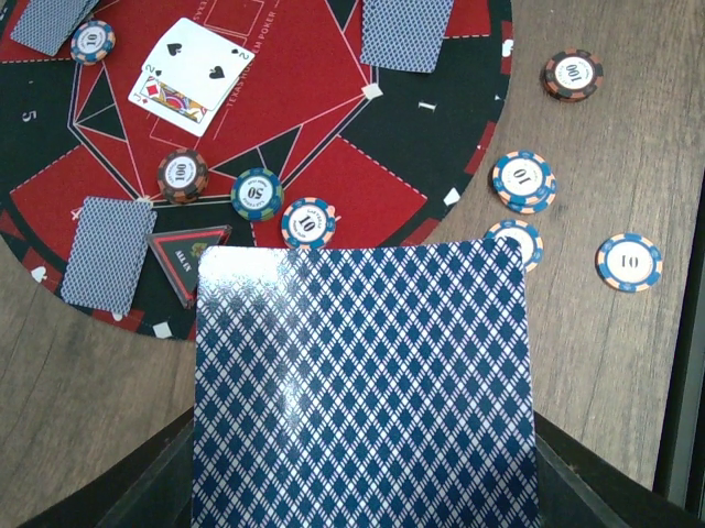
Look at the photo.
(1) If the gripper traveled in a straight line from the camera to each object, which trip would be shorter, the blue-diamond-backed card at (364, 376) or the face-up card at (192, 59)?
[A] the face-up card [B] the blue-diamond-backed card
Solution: B
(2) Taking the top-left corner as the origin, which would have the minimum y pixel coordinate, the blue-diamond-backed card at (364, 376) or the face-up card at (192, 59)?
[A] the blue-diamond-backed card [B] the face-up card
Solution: B
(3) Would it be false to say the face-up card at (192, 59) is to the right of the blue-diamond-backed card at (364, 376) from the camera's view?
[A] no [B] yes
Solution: B
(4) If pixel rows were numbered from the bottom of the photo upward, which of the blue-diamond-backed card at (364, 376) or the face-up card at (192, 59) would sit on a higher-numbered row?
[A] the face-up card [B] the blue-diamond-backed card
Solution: A
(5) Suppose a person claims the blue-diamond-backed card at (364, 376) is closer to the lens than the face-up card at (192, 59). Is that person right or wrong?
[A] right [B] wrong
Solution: A
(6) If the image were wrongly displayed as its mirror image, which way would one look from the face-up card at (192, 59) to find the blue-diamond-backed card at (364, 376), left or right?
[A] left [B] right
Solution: A
